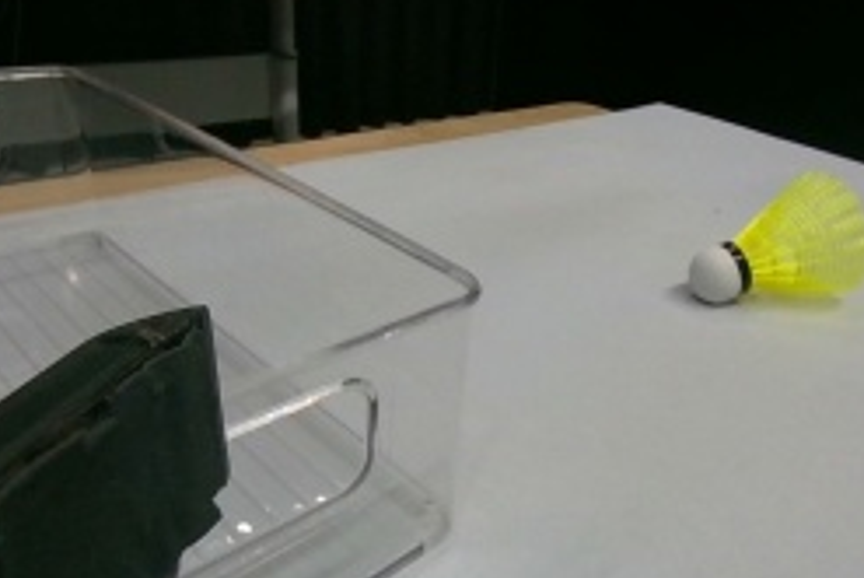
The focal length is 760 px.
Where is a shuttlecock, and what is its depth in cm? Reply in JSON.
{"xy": [799, 250], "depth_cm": 36.2}
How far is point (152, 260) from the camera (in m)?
0.323
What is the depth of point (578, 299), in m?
0.356
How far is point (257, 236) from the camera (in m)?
0.253
